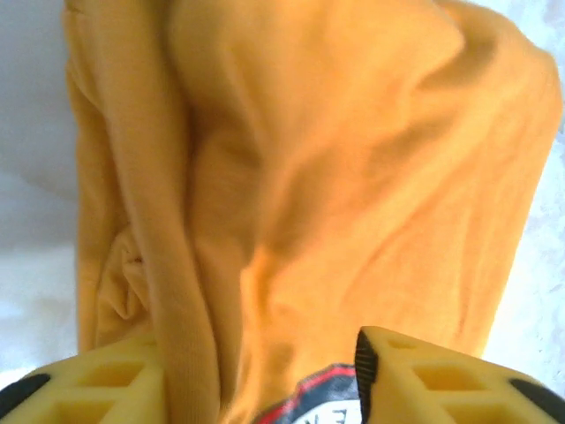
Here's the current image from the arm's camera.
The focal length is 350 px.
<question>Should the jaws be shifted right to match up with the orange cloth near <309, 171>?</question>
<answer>Yes</answer>
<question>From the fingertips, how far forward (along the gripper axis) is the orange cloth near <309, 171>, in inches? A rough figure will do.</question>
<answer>2</answer>
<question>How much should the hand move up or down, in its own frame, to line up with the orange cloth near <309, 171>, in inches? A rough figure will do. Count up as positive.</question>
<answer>1</answer>
